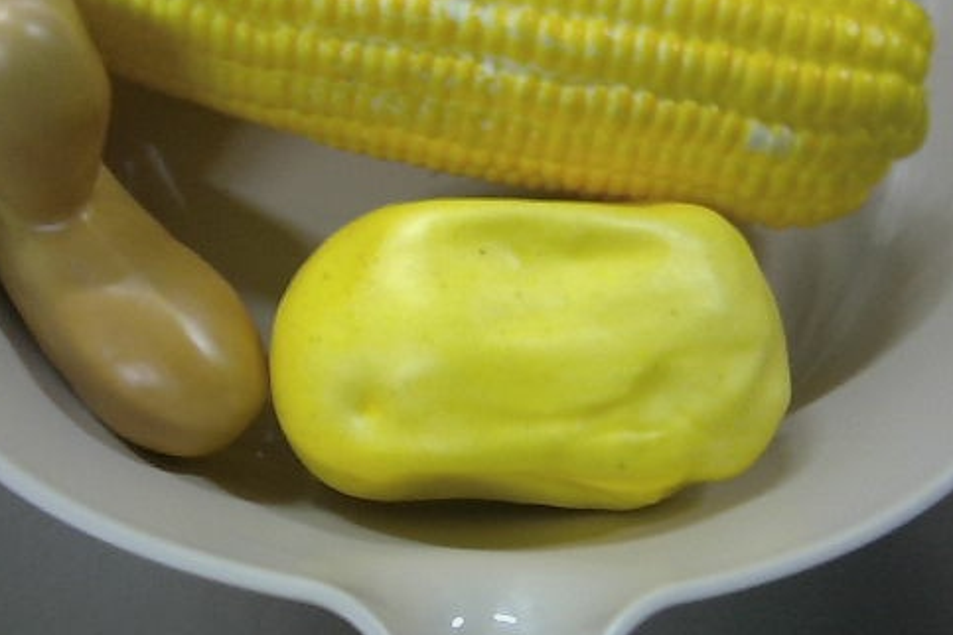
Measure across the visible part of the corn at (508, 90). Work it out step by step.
Physical size: about 13.7 cm
Opposite edges: (164, 90), (924, 90)
Size in the image = 924 - 164 = 760 px
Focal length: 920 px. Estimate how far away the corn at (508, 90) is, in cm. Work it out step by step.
Depth = focal length * physical size / size in the image = 920 * 13.7 / 760 = 16.6 cm
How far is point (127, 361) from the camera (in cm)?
16.3
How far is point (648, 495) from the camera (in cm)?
16.5
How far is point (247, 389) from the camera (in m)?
0.169
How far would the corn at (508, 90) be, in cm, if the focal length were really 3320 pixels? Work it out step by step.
Depth = focal length * physical size / size in the image = 3320 * 13.7 / 760 = 59.8 cm
